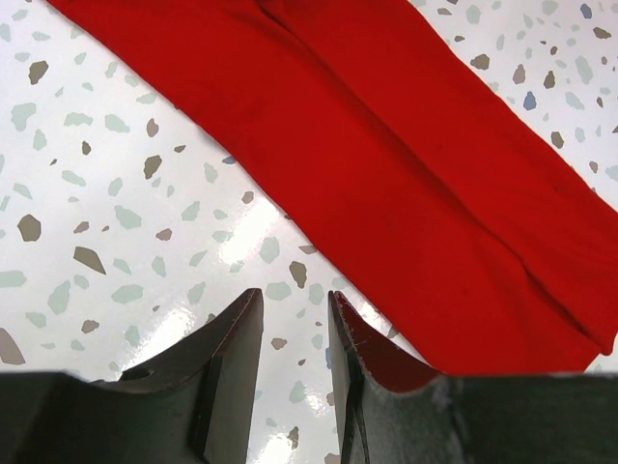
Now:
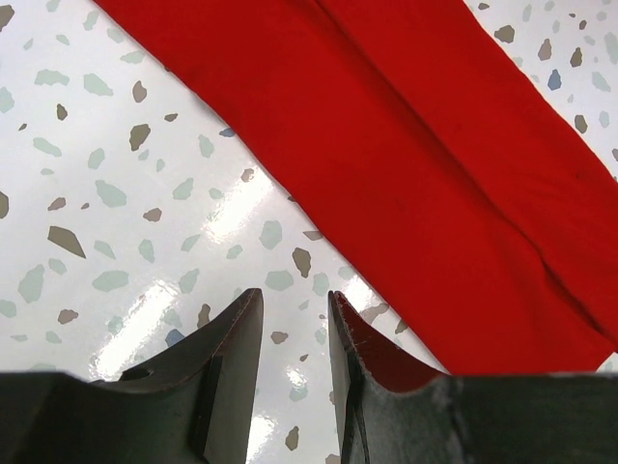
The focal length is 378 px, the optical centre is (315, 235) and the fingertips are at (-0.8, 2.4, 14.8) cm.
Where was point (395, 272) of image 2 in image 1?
[385, 281]
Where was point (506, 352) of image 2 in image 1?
[494, 355]
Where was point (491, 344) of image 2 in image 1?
[480, 347]
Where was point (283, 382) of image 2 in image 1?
[283, 385]
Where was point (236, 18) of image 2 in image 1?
[235, 61]
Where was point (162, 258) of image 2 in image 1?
[173, 273]
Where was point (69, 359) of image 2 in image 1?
[90, 365]
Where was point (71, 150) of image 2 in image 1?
[94, 180]
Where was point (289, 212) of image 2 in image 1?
[285, 229]
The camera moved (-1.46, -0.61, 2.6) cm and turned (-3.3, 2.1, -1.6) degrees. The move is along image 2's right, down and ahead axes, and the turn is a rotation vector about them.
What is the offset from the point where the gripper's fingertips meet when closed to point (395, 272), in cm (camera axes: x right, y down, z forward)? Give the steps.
Same point in image 1: (385, 281)
Lens distortion: small
With the camera's turn undone = (385, 281) rotated by (3.3, -2.1, 1.6) degrees = (369, 261)
Shift in x = 369 - 395 = -26 px
Pixels from centre = 369 - 315 = 54 px
Depth = (focal length × move right - pixels from centre × move ahead) / shift = (378 × (-1.46) - 54 × 2.6) / (-26) = (-551.88 - 140.4) / (-26) = -692.28 / (-26) = 26.6 cm
Right of the camera = (x - centre x) × depth / focal length = (395 - 315) × 26.6 / 378 = 5.6 cm
Down from the camera = (y - centre y) × depth / focal length = (272 - 235) × 26.6 / 378 = 2.6 cm
Offset = (right, down, depth) - fingertips = (5.6, 2.6, 26.6) - (-0.8, 2.4, 14.8) = (6.4, 0.2, 11.8) cm
Between the fingers? no
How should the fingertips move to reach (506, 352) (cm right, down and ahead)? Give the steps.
Same point in image 1: (494, 355)
Lens distortion: small
With the camera's turn undone = (494, 355) rotated by (3.3, -2.1, 1.6) degrees = (472, 334)
Shift in x = 472 - 506 = -34 px
Pixels from centre = 472 - 315 = 157 px
Depth = (focal length × move right - pixels from centre × move ahead) / shift = (378 × (-1.46) - 157 × 2.6) / (-34) = (-551.88 - 408.2) / (-34) = -960.08 / (-34) = 28.2 cm
Right of the camera ≈ 14.4 cm
Down from the camera ≈ 8.9 cm
Offset = (right, down, depth) - fingertips = (14.4, 8.9, 28.2) - (-0.8, 2.4, 14.8) = (15.2, 6.5, 13.4) cm
Between the fingers? no
